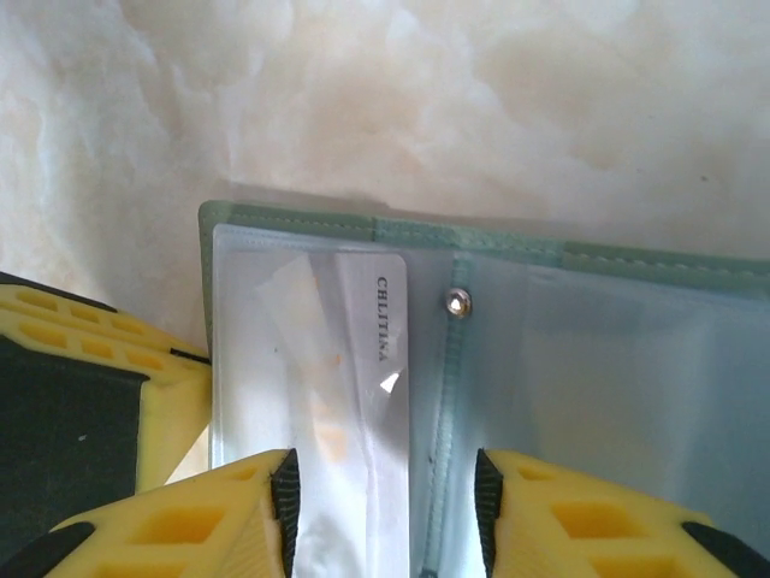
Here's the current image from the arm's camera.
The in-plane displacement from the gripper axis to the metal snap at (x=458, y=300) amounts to 16 millimeters to the right and 26 millimeters up.
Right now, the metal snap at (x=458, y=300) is 39 millimeters from the gripper tips.
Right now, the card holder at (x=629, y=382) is 50 millimeters from the gripper tips.
